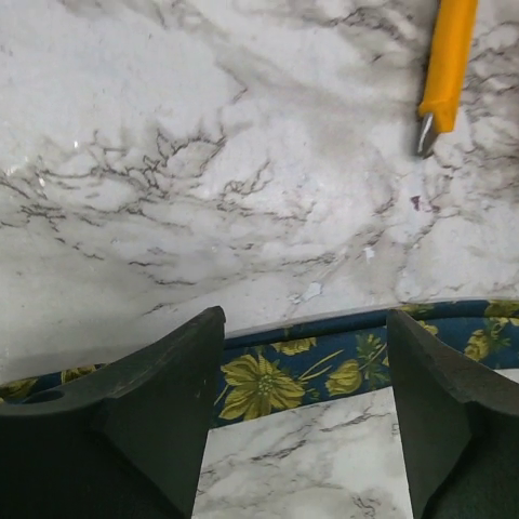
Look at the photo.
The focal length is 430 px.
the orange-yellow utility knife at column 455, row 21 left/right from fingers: 8 centimeters to the right.
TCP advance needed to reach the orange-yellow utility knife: 18 centimeters.
